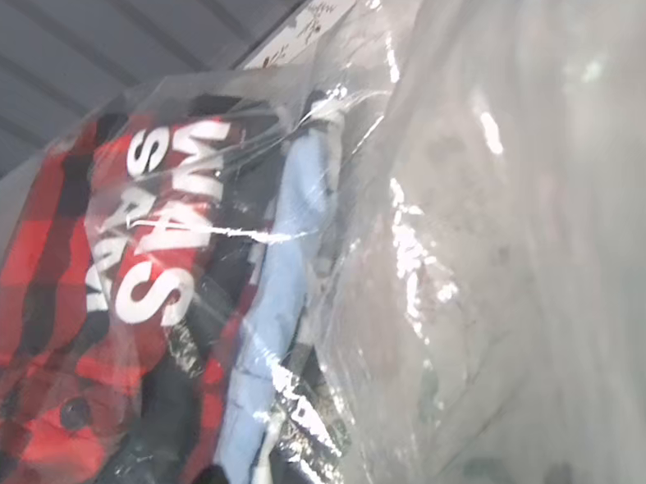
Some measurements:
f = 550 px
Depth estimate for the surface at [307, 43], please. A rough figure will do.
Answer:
Roughly 0.46 metres.
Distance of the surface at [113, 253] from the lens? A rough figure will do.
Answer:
Roughly 0.24 metres.
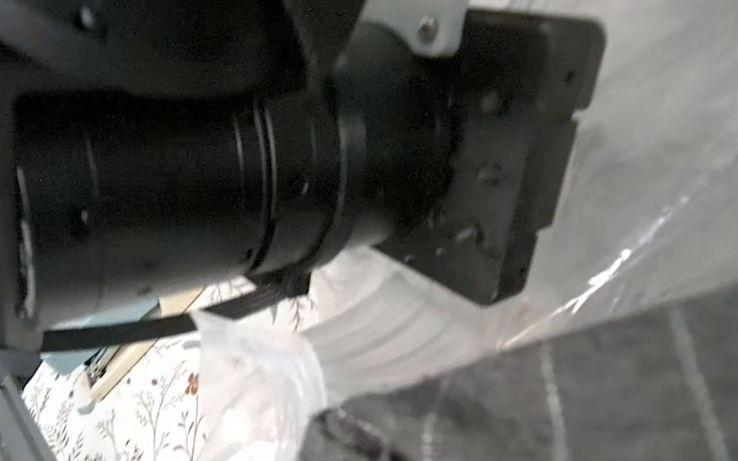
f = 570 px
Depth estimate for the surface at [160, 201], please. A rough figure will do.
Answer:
Roughly 0.11 metres.
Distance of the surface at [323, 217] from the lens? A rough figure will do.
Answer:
Roughly 0.13 metres.
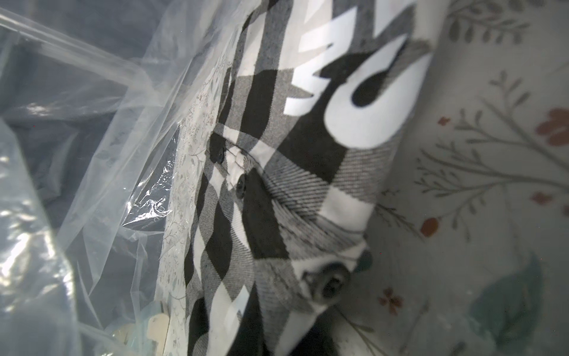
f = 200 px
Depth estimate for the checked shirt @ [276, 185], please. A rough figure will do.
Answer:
Roughly 0.09 metres.
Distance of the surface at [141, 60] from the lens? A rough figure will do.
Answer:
Roughly 0.54 metres.
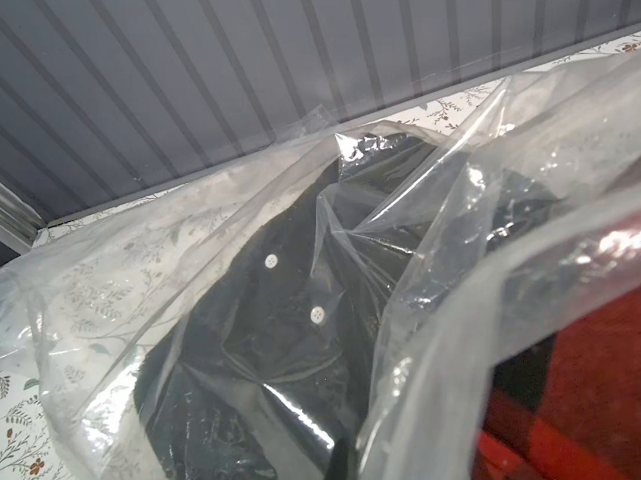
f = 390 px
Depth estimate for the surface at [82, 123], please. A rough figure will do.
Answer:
Roughly 0.55 metres.
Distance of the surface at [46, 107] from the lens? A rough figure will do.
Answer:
Roughly 0.53 metres.
